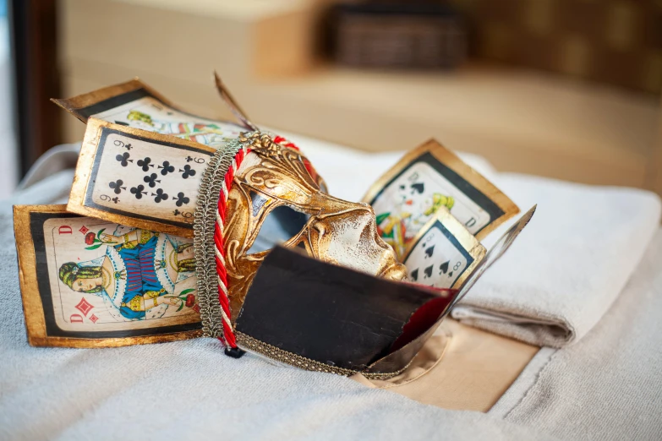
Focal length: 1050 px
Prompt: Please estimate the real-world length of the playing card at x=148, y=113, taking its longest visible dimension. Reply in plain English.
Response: Maybe 12.3 cm.

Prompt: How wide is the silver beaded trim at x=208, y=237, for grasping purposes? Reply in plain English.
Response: Maybe 1.1 cm.

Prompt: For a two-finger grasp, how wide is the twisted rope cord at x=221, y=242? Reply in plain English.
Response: I'd say 0.6 cm.

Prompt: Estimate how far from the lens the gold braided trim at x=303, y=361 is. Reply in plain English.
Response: Close to 61.2 cm.

